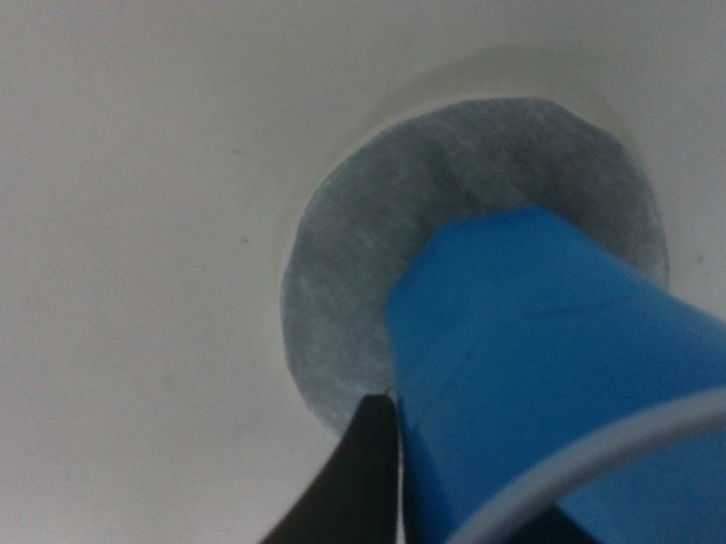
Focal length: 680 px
Input: How far back from the lens is the cup at x=557, y=377? [cm] A rough figure will do. Just the number.
Output: 15
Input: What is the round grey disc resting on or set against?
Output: The grey disc is on a plain off-white surface.
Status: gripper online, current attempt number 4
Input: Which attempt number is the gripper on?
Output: Attempt 4
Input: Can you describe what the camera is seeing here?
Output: A blue, cup-like object with a pale rim fills the lower right of a dim, slightly blurry view. Behind it is a round grey disc on a plain off-white surface. A dark shape, probably part of the gripper, shows at the bottom edge.
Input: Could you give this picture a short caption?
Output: Close-up of a blue cup-like object
